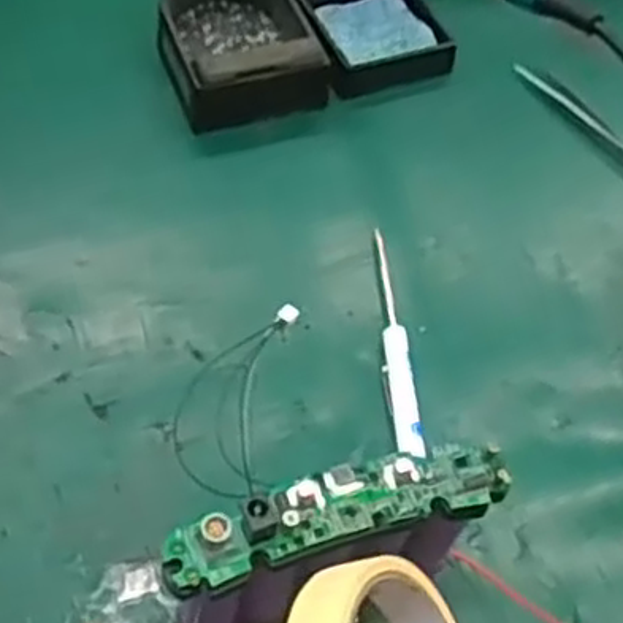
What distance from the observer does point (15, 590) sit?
1.268 feet

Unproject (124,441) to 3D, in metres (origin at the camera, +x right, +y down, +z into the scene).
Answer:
(-0.081, 0.056, 0.432)

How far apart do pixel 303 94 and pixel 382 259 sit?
0.114m

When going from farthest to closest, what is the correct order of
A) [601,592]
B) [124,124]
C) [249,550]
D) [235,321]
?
[124,124] → [235,321] → [601,592] → [249,550]

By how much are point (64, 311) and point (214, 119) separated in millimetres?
144

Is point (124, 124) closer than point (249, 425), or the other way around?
point (249, 425)

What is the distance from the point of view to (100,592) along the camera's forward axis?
1.279 ft

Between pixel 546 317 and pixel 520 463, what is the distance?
0.085 m

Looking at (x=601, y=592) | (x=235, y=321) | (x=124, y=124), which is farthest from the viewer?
(x=124, y=124)

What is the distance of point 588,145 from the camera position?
22.33 inches

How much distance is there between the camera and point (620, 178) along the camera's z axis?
1.829 ft

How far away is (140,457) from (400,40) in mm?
288

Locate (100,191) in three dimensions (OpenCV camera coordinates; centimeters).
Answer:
(-10.7, -6.1, 51.2)

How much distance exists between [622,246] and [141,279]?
0.797ft

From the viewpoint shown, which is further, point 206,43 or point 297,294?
point 206,43

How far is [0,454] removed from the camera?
421 millimetres

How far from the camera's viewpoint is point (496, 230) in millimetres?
526

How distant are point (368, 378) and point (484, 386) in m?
0.053

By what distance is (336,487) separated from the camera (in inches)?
13.31

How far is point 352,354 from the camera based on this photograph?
46.8cm

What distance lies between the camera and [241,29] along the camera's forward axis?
0.587 m

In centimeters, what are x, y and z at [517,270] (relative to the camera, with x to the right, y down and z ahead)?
(10.1, -2.0, 51.4)
